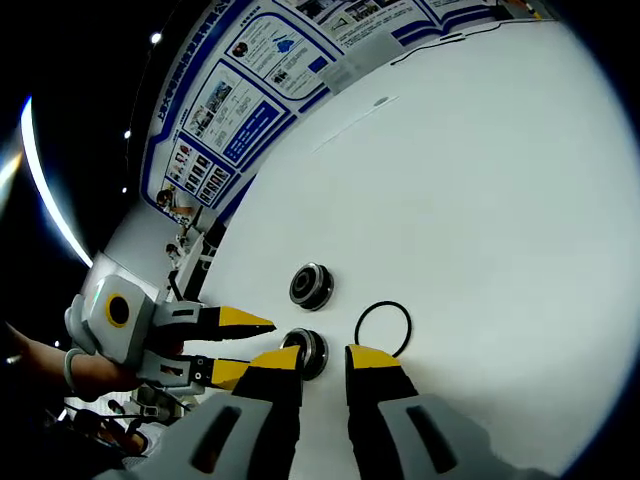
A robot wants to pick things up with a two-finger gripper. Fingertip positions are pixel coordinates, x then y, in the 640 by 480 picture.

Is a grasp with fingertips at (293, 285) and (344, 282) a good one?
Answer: Yes

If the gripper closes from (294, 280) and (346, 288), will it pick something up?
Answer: Yes

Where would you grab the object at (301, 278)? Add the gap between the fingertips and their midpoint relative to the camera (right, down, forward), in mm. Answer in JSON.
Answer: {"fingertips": [[309, 317], [330, 263]], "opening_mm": 55, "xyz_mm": [-3, 40, 194]}

